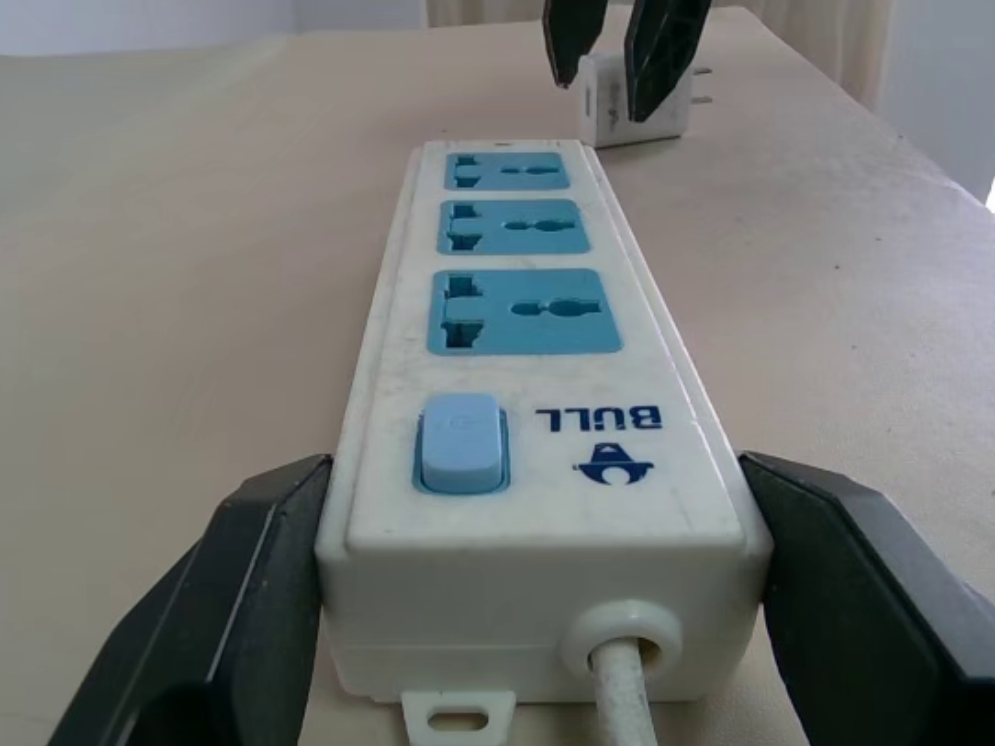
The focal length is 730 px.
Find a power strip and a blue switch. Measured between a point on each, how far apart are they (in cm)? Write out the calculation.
Power strip: at (542, 502), depth ≈ 9.2 cm
Blue switch: at (459, 460), depth ≈ 9.4 cm
Difference in the image plane ≈ 1.2 cm
Depth difference = 9.4 − 9.2 = 0.2 cm
Distance = √(difference in the image plane² + depth difference²) = √(1.2² + 0.2²) = 1.2 cm
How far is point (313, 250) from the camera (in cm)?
23.9
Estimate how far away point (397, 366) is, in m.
0.120
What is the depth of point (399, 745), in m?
0.102
